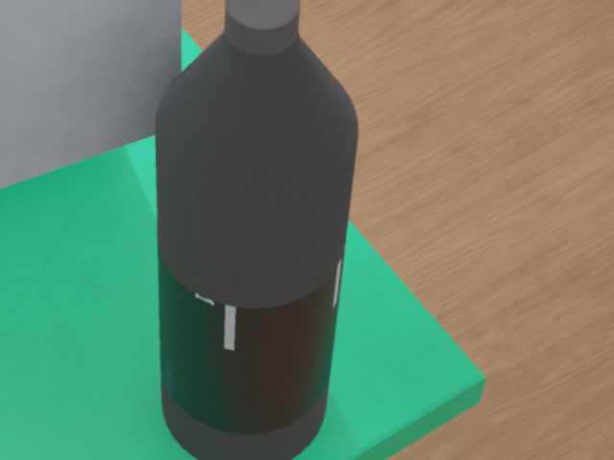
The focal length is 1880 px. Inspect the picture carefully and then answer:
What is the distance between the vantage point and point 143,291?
3.400 ft

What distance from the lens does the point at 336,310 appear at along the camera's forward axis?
90.5 centimetres

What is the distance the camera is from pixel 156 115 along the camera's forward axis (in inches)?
31.89

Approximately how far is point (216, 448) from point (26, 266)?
16.5cm

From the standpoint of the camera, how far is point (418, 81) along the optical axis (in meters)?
2.178

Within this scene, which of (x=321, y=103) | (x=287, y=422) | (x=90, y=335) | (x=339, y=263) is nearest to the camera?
(x=321, y=103)

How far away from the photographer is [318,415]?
0.970m

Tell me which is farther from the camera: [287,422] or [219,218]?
[287,422]

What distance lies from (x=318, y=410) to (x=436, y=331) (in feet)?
0.329

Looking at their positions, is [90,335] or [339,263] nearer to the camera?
[339,263]

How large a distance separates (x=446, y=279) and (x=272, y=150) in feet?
4.123

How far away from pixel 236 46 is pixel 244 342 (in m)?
0.173

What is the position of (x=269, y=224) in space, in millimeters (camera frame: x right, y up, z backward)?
(-16, 2, -797)

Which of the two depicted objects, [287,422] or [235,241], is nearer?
[235,241]

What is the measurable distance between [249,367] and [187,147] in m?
0.146

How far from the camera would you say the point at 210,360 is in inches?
35.11

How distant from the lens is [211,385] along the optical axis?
0.910 meters

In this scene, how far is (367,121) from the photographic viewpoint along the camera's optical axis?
84.25 inches

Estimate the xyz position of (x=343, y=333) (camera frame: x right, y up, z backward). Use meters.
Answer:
(0.020, -0.056, -1.027)

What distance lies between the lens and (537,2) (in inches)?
89.00

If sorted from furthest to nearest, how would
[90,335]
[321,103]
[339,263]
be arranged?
[90,335], [339,263], [321,103]

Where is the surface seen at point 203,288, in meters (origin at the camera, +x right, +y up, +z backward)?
(-0.046, -0.027, -0.845)

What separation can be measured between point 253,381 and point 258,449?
0.223 feet
